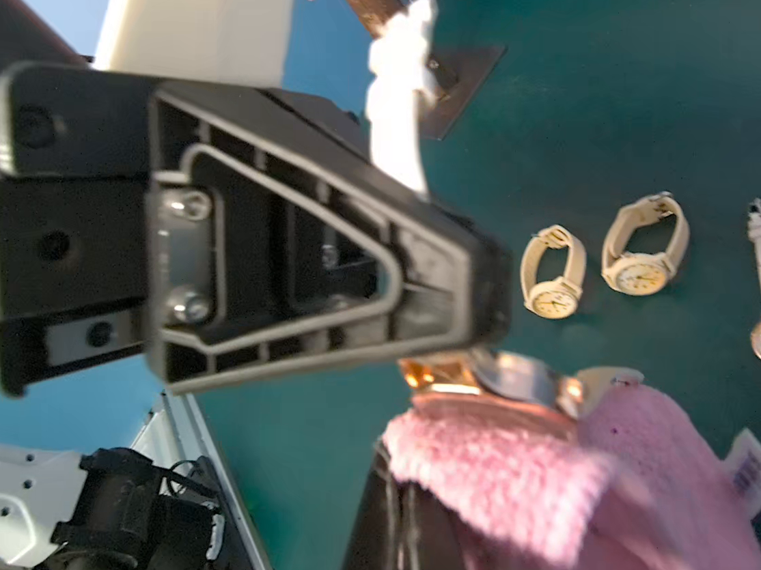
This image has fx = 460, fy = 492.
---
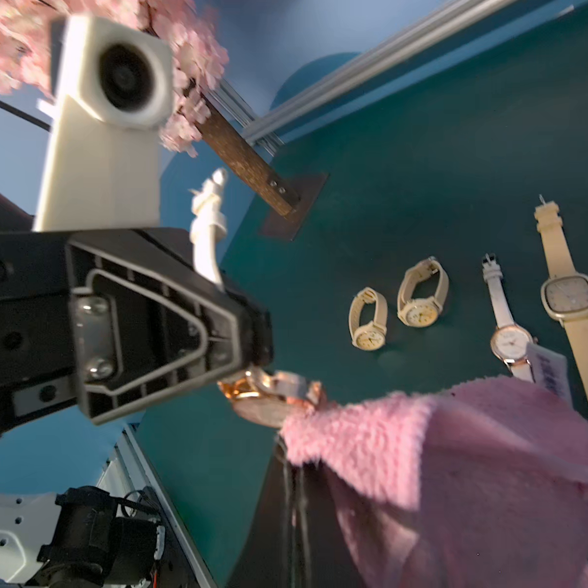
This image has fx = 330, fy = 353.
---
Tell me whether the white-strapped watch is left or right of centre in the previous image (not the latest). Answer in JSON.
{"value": "right"}
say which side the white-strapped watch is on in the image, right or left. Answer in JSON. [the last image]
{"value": "right"}
